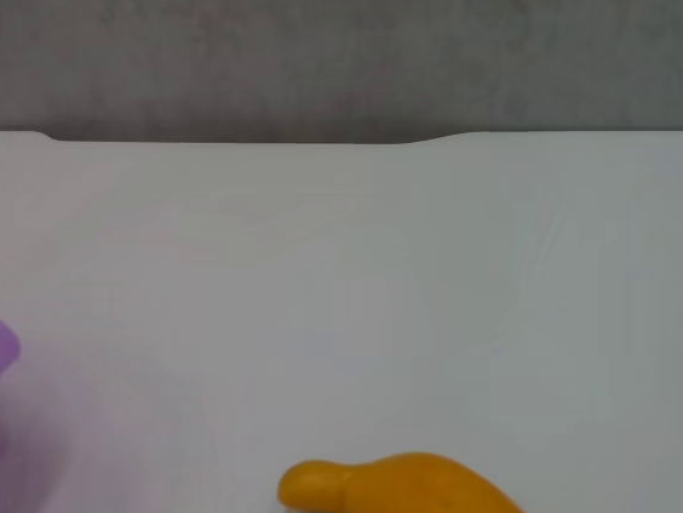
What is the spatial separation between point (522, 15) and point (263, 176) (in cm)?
20.3

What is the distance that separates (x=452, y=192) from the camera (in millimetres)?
464

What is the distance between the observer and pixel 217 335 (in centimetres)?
37.4

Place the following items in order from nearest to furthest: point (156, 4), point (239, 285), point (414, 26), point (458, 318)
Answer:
point (458, 318) < point (239, 285) < point (414, 26) < point (156, 4)

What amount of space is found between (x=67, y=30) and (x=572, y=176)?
1.371 ft

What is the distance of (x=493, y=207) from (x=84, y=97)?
1.252ft

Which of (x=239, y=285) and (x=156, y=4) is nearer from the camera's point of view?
(x=239, y=285)

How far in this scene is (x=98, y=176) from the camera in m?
0.56

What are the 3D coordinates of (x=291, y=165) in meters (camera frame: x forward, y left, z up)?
(0.528, 0.036, 0.065)

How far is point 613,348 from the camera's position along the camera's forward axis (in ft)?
1.09

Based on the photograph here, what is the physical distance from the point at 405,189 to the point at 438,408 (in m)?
0.19

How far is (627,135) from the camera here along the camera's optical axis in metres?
0.49

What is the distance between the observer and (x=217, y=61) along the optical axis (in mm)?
573

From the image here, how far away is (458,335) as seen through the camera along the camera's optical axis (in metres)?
0.35

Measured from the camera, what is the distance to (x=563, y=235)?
1.347 feet

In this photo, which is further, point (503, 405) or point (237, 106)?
point (237, 106)

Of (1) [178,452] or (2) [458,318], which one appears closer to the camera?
(1) [178,452]

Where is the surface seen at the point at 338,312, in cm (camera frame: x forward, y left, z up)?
(37.8, 0.2, -2.9)

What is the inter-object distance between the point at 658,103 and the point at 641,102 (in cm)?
1.0

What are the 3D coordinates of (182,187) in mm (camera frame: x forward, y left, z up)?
(522, 113, 49)

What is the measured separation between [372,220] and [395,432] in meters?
0.17

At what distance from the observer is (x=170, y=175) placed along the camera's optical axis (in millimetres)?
543

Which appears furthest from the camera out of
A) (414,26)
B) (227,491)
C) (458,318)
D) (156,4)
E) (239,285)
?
(156,4)
